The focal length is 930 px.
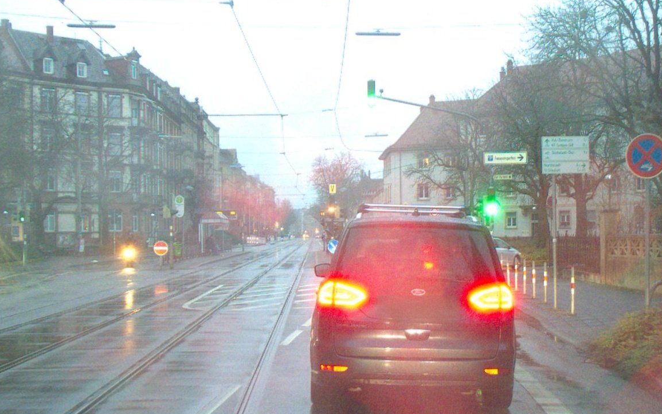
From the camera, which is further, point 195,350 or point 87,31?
point 195,350

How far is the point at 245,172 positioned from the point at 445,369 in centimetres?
3684

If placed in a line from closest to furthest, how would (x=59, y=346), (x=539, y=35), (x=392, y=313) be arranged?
(x=392, y=313) < (x=59, y=346) < (x=539, y=35)

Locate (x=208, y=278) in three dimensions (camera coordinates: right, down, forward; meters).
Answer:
(-5.59, 3.14, 43.41)

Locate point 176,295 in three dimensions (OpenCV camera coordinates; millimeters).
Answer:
(-7043, 3856, 43190)

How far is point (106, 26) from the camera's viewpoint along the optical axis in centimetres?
3466

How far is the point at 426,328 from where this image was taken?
292 inches

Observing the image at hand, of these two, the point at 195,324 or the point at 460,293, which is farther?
the point at 195,324

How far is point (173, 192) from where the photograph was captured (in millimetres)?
43336

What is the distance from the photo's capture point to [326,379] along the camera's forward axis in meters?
7.57

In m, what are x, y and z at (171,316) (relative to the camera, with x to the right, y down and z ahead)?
(-7.26, 4.76, 43.12)

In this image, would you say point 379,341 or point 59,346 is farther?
point 59,346

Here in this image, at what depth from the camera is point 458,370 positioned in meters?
7.38

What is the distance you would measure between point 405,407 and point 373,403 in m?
0.26

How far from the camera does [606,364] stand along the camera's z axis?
38.8 feet

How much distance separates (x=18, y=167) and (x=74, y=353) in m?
44.4

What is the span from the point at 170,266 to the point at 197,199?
3.16 meters

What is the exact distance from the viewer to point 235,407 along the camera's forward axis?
8.46m

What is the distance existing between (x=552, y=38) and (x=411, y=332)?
33.6 metres

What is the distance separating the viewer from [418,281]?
293 inches

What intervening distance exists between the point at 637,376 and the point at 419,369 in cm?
445

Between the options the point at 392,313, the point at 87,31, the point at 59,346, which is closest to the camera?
the point at 392,313

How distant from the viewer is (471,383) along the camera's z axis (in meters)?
7.36
